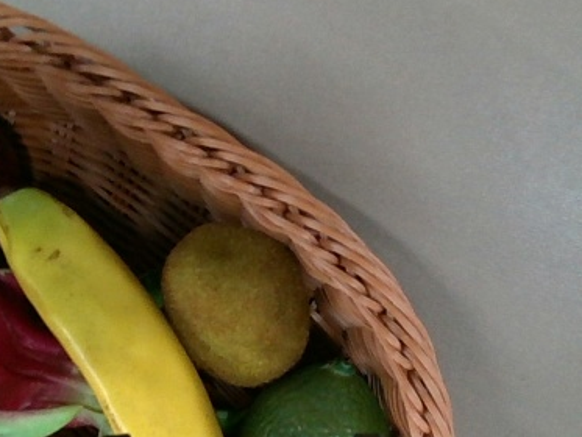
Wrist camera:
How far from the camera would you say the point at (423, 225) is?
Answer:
26.4 centimeters, roughly.
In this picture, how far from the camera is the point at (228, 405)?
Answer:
About 24.6 centimeters from the camera.
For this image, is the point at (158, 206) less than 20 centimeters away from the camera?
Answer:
No.
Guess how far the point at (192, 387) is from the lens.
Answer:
Its depth is about 21.6 centimeters.
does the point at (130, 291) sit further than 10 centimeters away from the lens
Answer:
Yes.
